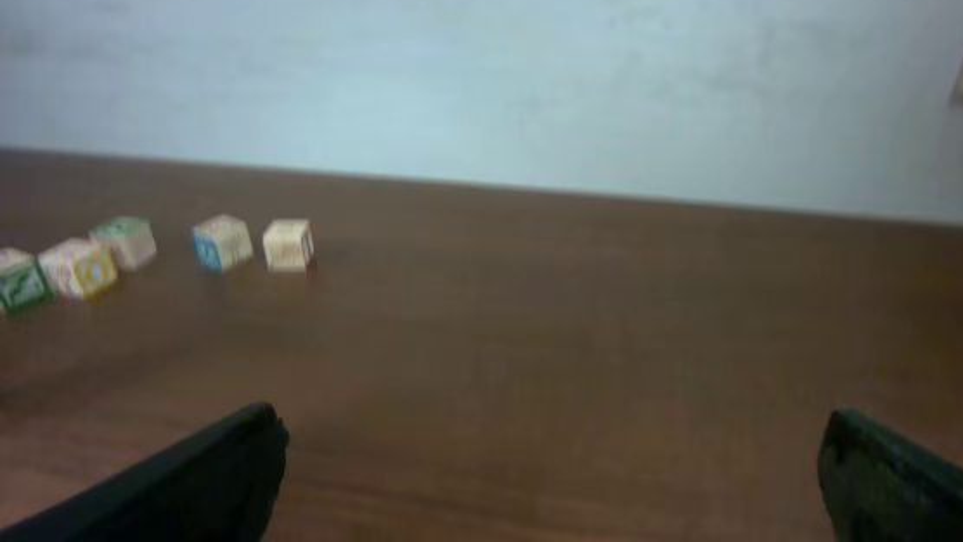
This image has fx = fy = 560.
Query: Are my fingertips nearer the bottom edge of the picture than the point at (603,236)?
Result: yes
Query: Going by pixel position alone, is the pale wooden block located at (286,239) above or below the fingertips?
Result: above
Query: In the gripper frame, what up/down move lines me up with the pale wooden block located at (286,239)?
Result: down: 12.8 cm
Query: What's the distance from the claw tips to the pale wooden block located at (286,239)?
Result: approx. 42.5 cm
